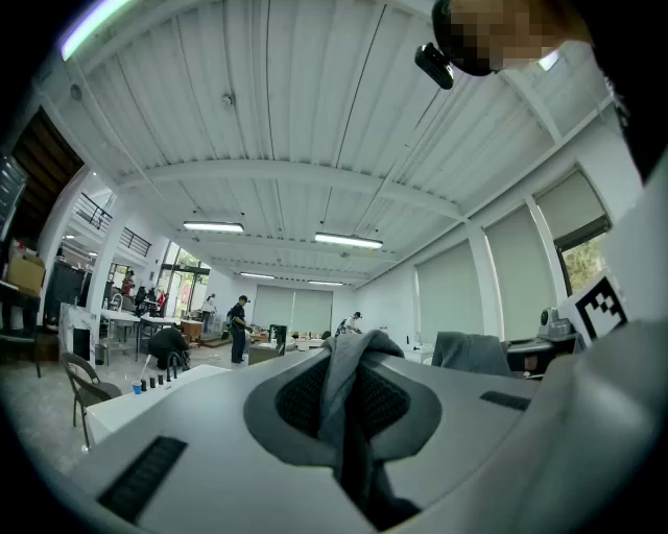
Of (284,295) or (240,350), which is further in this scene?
(284,295)

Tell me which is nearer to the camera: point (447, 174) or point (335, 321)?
point (447, 174)

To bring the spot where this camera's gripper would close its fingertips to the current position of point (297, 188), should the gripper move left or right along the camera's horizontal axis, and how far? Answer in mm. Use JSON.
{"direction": "left", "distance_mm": 535}

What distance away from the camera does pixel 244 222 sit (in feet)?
9.066

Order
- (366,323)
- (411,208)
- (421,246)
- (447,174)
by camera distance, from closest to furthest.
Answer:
(447,174)
(411,208)
(421,246)
(366,323)

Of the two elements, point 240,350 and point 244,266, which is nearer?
point 240,350

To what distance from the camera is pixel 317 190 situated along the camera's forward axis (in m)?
2.035

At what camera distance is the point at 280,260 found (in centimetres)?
452.2

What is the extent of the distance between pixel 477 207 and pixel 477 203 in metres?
0.045

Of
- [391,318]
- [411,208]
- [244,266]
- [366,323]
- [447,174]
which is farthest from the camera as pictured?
[366,323]

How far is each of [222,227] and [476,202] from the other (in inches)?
155.27

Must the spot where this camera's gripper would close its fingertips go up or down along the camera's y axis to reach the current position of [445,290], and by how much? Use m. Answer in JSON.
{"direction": "down", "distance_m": 0.377}

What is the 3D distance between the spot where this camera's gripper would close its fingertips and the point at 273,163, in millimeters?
2029

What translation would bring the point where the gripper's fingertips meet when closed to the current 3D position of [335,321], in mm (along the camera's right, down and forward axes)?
(-38, 1761, 5029)

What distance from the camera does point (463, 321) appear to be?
7.047ft

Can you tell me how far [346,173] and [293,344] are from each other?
5193 millimetres

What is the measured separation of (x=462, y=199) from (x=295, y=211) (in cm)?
262.4

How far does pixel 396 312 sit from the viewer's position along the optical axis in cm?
387.2

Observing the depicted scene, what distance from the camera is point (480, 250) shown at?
1.853m

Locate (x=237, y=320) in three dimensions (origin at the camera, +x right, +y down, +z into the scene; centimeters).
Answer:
(-231.5, 123.7, 323.6)

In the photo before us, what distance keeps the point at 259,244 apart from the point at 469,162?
3.838 metres

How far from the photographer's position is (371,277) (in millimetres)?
5012

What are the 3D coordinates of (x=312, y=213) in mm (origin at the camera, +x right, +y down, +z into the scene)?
(-397, -913, 2525)

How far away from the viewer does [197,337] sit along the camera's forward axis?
3.535 metres

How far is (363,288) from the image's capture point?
227.18 inches

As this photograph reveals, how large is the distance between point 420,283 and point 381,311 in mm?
1662

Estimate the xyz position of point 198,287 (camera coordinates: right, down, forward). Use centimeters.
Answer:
(-489.4, 69.0, 454.3)
